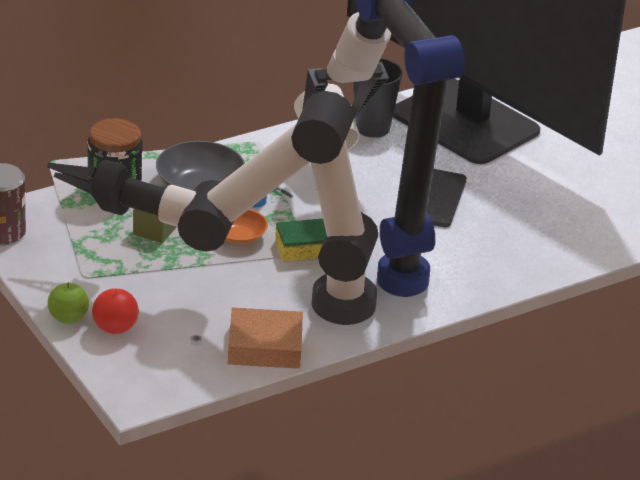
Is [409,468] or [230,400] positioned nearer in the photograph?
[230,400]

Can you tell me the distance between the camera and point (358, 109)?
3904 millimetres

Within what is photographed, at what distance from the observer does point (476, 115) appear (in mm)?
4088

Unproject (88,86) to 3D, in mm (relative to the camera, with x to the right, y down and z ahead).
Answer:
(-544, -361, 5653)

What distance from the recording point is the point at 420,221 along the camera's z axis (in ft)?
11.912

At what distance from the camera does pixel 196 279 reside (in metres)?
3.701

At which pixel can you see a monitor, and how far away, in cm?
[523,71], 395.0 cm

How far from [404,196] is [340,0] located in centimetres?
250.8

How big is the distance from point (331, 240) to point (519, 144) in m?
0.614

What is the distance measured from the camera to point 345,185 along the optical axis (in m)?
3.516

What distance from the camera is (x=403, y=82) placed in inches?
226.36

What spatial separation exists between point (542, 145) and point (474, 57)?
0.192 meters

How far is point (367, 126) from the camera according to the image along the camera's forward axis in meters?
4.040

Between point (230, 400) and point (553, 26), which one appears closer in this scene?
point (230, 400)

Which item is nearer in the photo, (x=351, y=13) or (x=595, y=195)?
(x=595, y=195)

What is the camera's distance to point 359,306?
11.857 ft

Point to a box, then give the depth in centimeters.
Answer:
[265, 338], 353.6 centimeters

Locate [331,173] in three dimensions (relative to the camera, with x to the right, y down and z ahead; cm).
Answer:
(1.7, -9.7, 349.9)

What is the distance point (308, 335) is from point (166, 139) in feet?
6.401
